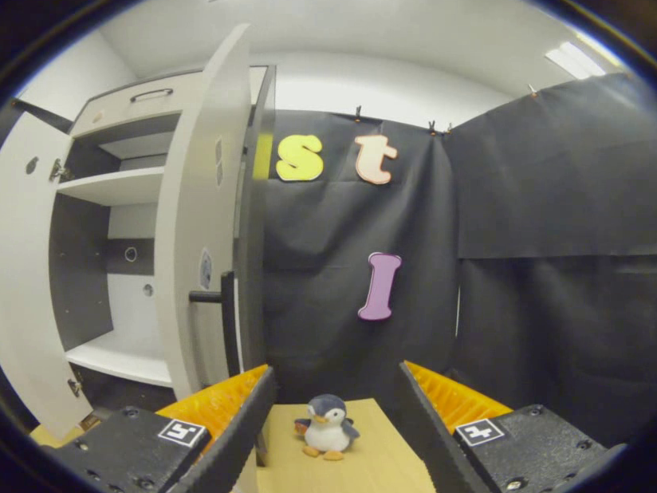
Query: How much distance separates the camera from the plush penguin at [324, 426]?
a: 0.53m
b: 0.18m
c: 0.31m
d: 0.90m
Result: a
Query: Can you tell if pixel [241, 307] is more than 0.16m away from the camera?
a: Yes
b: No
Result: a
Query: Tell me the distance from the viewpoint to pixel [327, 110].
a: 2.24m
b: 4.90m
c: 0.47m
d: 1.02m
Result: d
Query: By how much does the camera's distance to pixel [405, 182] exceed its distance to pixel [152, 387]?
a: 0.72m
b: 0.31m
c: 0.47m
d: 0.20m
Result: c
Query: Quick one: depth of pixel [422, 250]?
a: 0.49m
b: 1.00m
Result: b
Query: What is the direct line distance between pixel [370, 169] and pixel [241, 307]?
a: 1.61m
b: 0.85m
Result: b
